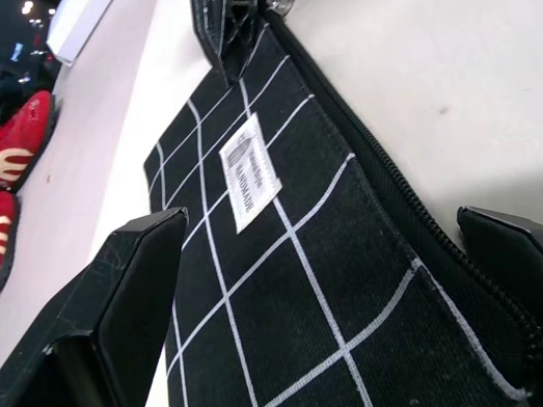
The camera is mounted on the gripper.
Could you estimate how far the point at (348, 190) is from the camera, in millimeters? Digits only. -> 119
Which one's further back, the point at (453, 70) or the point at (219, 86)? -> point at (219, 86)
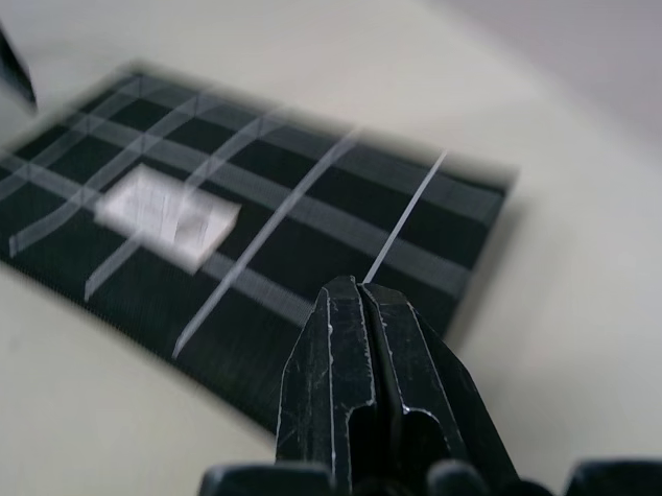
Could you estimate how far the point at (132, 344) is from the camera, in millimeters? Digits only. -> 146
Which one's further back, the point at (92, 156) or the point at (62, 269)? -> point at (92, 156)
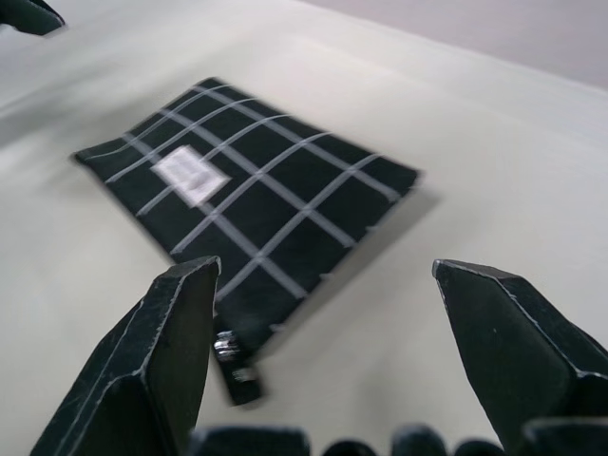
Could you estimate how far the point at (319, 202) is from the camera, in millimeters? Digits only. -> 201
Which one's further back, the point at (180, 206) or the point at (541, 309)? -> point at (180, 206)
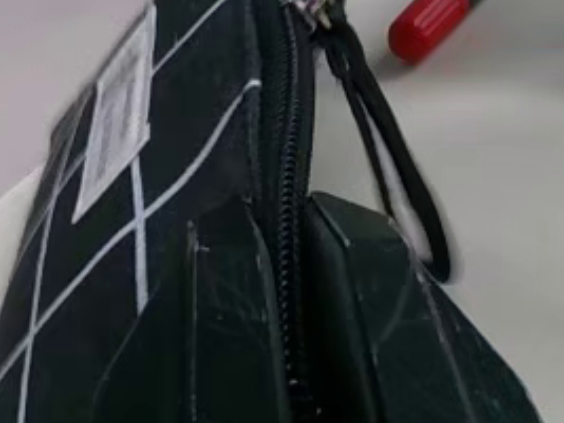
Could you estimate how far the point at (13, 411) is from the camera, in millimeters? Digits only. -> 150
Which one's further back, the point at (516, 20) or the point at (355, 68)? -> point at (516, 20)
